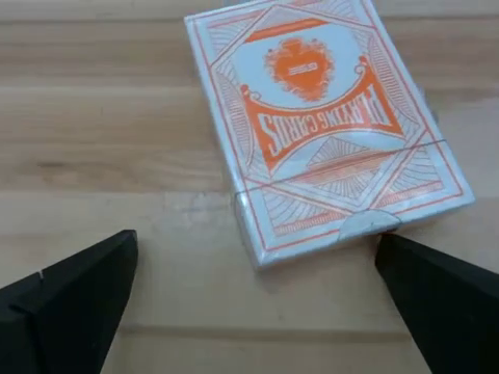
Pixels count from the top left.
Prompt: sideways + vertical offset from gripper axis to the card pack
1. right: 2 centimeters and down: 4 centimeters
2. right: 2 centimeters and up: 4 centimeters
Response: 2. right: 2 centimeters and up: 4 centimeters

